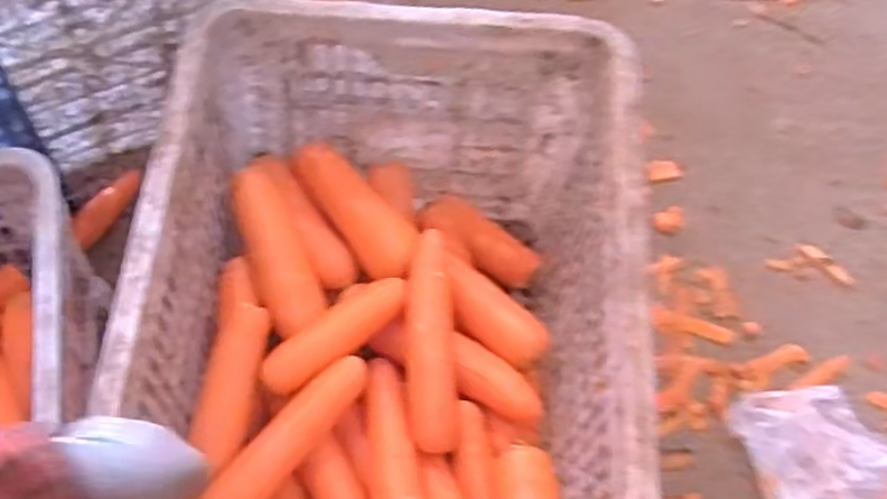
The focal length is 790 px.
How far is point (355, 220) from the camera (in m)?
0.73
